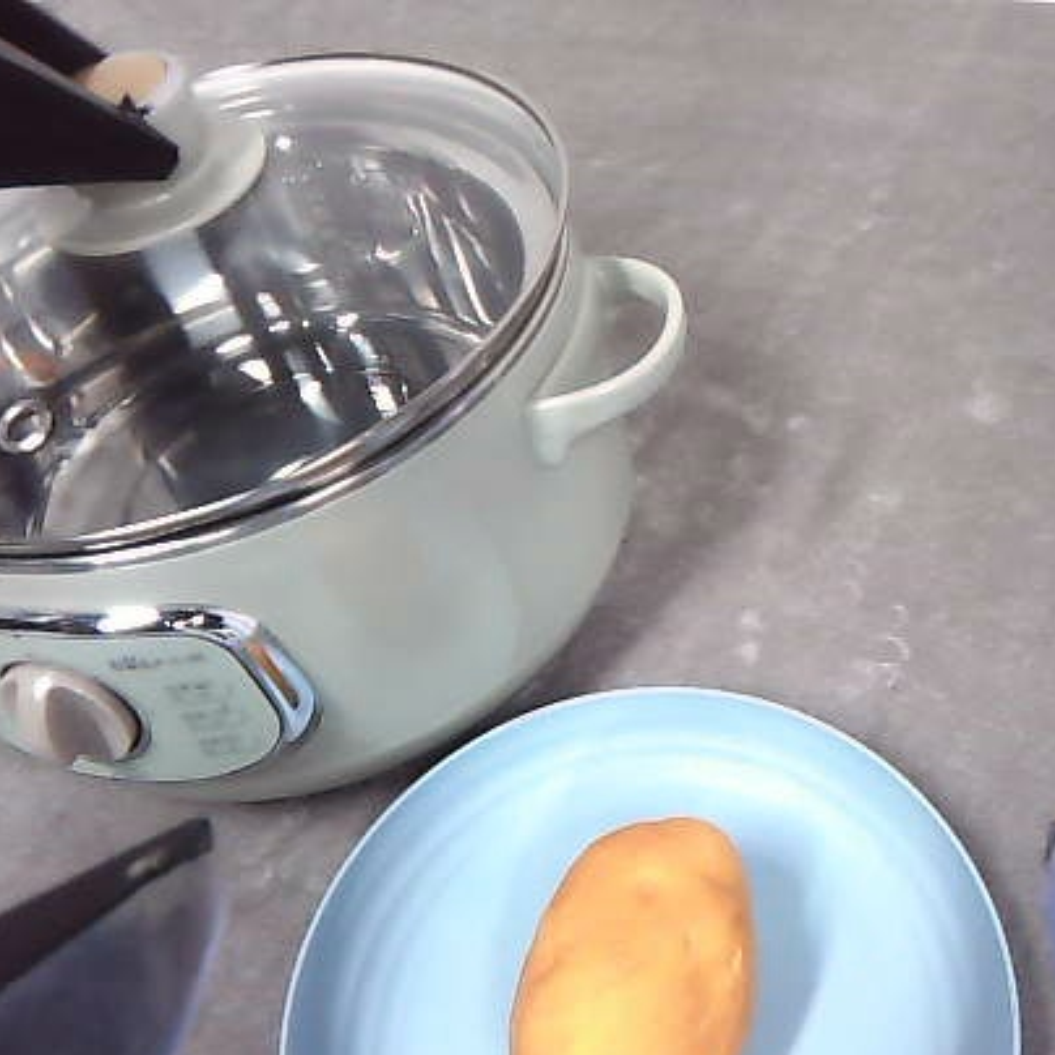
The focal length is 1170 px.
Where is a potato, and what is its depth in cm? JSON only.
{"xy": [635, 991], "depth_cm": 28.7}
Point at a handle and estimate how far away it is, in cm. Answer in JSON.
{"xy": [567, 416], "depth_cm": 33.7}
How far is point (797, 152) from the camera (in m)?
0.619
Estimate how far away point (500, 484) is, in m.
0.341
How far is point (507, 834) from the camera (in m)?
0.379
